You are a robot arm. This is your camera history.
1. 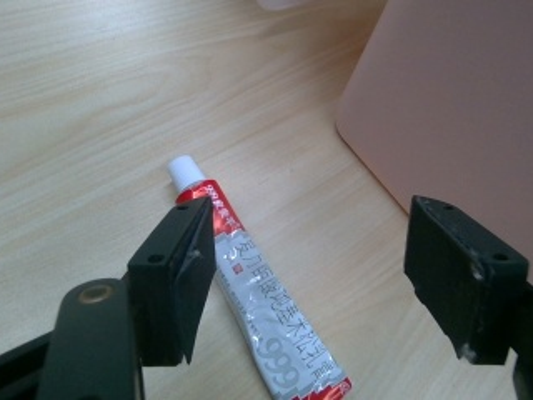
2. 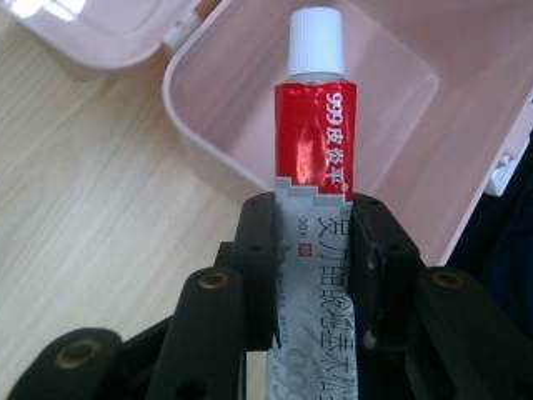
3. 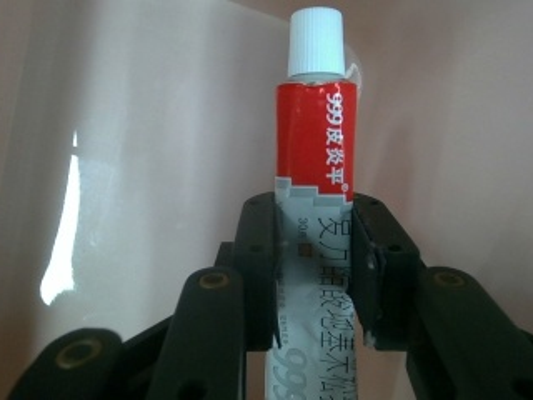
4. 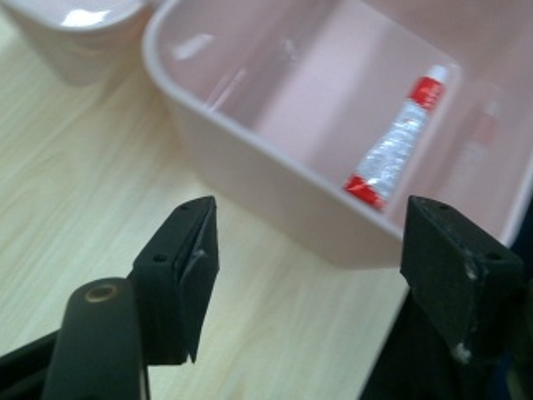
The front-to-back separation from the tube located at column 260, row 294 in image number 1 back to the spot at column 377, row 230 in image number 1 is 4.5 centimetres.
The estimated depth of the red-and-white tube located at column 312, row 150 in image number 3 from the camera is 9.4 centimetres.
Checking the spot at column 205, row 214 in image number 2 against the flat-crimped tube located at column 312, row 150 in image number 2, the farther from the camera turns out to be the spot at column 205, row 214 in image number 2.
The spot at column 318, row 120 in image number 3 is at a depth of 9.3 centimetres.
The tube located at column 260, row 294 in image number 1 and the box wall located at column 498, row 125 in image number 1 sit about 11.4 centimetres from each other.
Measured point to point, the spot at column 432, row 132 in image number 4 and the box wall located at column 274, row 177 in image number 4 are 18.8 centimetres apart.
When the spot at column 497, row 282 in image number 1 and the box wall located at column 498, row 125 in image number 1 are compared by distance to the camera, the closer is the spot at column 497, row 282 in image number 1.
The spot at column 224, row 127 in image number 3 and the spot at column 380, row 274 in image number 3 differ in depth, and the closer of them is the spot at column 380, row 274 in image number 3.
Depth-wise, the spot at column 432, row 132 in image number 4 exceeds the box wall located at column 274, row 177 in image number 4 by 13.1 centimetres.
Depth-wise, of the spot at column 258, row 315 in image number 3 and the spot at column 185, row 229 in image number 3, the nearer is the spot at column 258, row 315 in image number 3.
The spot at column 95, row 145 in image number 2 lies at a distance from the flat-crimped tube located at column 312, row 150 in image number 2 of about 22.1 centimetres.
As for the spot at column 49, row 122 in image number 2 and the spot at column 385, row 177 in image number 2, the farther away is the spot at column 385, row 177 in image number 2.
